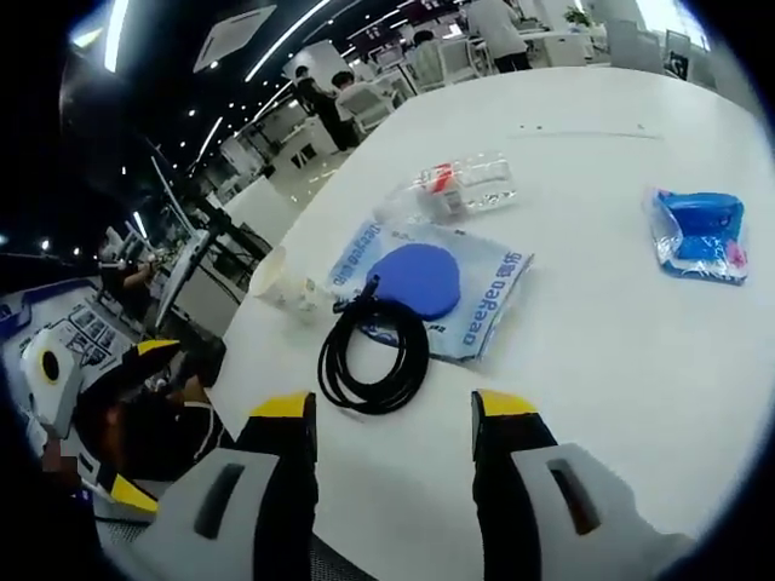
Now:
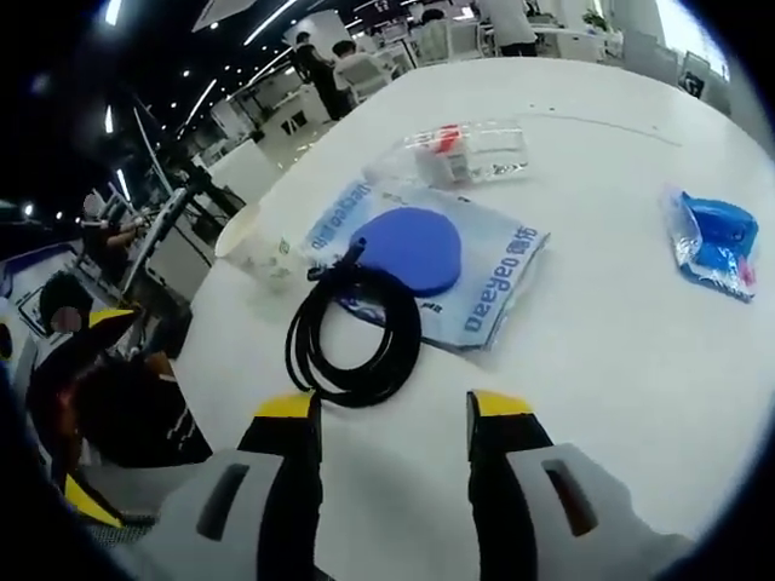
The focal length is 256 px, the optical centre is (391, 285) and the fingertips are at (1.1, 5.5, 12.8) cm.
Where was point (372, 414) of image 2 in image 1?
[389, 420]
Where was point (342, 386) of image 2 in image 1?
[363, 397]
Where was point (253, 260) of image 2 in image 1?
[285, 298]
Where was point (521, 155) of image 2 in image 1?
[508, 183]
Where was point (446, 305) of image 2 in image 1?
[448, 326]
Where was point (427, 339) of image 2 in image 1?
[434, 354]
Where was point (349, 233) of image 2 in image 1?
[365, 270]
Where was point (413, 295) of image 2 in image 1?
[421, 320]
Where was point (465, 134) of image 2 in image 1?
[457, 172]
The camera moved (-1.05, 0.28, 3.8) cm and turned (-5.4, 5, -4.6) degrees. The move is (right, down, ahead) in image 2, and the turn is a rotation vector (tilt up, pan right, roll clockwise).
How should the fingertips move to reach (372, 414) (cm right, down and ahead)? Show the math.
Match in image 1: (389, 420)
Lens distortion: too large to triangulate
Estimated depth ≈ 15.3 cm
Right of the camera ≈ -1.3 cm
Down from the camera ≈ 8.5 cm
From the fingertips = (right, down, depth) - fingertips = (-1.3, 8.5, 15.3) - (1.1, 5.5, 12.8) = (-2.4, 3.0, 2.5) cm
Between the fingers? no
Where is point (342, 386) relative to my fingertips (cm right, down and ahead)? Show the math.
Match in image 1: (363, 397)
Lens distortion: too large to triangulate
Estimated depth ≈ 16.4 cm
Right of the camera ≈ -3.4 cm
Down from the camera ≈ 7.0 cm
From the fingertips = (right, down, depth) - fingertips = (-3.4, 7.0, 16.4) - (1.1, 5.5, 12.8) = (-4.5, 1.5, 3.6) cm
Between the fingers? no
